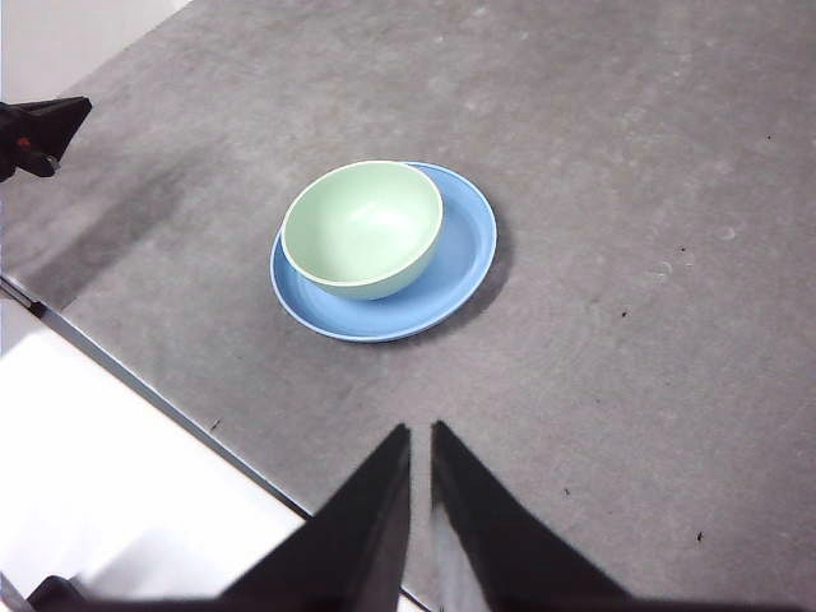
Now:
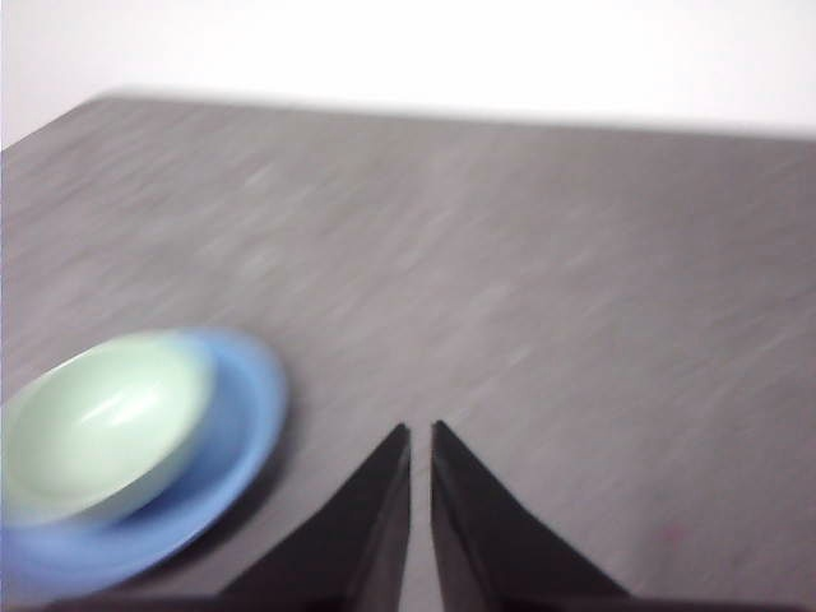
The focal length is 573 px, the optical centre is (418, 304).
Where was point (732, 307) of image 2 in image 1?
out of view
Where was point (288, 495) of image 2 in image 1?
[496, 313]
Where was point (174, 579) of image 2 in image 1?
[406, 354]
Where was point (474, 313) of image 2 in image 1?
[690, 183]
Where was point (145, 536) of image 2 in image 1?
[387, 319]
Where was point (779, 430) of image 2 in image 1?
out of view
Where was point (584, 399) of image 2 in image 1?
[786, 286]
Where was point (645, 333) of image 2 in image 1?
out of view
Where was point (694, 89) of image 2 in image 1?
out of view
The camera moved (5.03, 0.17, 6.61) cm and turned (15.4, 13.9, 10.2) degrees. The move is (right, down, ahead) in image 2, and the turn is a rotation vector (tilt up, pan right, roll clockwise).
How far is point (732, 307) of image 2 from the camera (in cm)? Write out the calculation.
Match in image 1: out of view, so can't triangulate
Depth by eye ≈ 49.3 cm
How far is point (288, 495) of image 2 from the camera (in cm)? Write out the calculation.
Match in image 1: (496, 313)
Lens distortion: small
With the camera's turn undone = (496, 313) rotated by (-15.4, -13.9, -10.2) degrees = (371, 469)
Disparity in x = 371 - 288 = 83 px
Pixels from centre = 371 - 418 = -47 px
Depth = (focal length · move right - pixels from centre · move ahead) / disparity = (573 · 5.03 - (-47) · 6.61) / 83 = (2882.19 - (-310.67)) / 83 = 3192.86 / 83 = 38.5 cm
